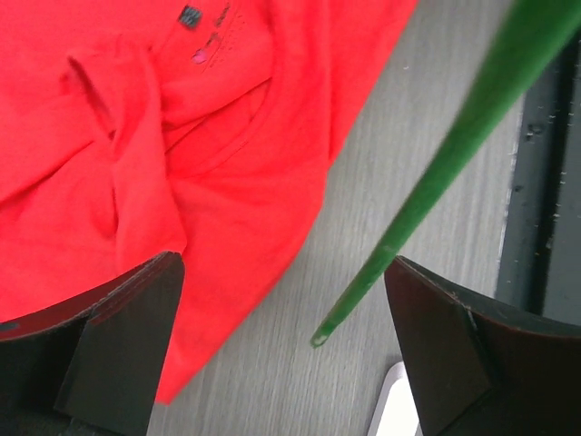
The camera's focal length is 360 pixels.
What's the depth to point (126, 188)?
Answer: Maybe 288 millimeters.
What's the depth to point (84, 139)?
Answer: Maybe 304 millimeters.
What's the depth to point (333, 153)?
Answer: Maybe 302 millimeters.
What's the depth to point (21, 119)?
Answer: Maybe 305 millimeters.
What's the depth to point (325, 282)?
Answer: Maybe 306 millimeters.
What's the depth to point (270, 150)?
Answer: Maybe 306 millimeters.
